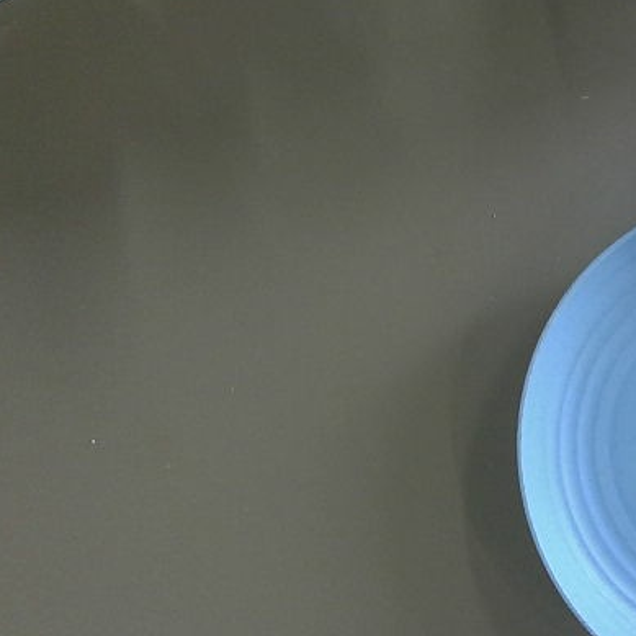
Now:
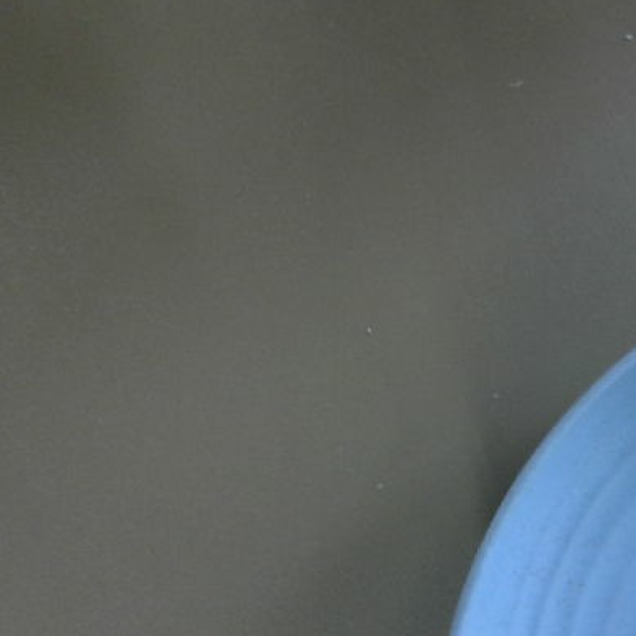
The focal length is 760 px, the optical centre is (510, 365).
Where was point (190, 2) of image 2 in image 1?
[417, 35]
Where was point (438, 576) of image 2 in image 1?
[517, 353]
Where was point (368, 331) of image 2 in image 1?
[493, 218]
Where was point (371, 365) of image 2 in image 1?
[493, 236]
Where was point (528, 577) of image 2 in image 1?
[570, 346]
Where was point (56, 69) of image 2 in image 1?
[343, 61]
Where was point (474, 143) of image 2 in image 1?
[559, 126]
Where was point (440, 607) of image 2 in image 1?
[516, 369]
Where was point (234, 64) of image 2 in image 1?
[437, 70]
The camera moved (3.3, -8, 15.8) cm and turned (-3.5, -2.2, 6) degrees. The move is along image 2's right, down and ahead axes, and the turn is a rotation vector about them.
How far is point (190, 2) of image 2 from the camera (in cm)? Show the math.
Same point in image 1: (417, 35)
Lens distortion: small
Without the rotation = (417, 35) rotated by (3.5, 2.2, -6) degrees = (407, -9)
Shift in x = 407 − 190 = 217 px
Pixels from centre = 407 − 510 = -103 px
Depth = (focal length × move right − pixels from centre × move ahead) ÷ shift = (760 × 3.3 − (-103) × 15.8) ÷ 217 = (2508 − (-1627.4)) ÷ 217 = 4135.4 ÷ 217 = 19.1 cm
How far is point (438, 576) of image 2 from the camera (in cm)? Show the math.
Same point in image 1: (517, 353)
Lens distortion: small
Without the rotation = (517, 353) rotated by (3.5, 2.2, -6) degrees = (542, 304)
Shift in y = 304 − 576 = -272 px
Pixels from centre = 304 − 365 = -61 px
Depth = (focal length × move down − pixels from centre × move ahead) ÷ shift = (760 × (-8) − (-61) × 15.8) ÷ (-272) = (-6080 − (-963.8)) ÷ (-272) = -5116.2 ÷ (-272) = 18.8 cm
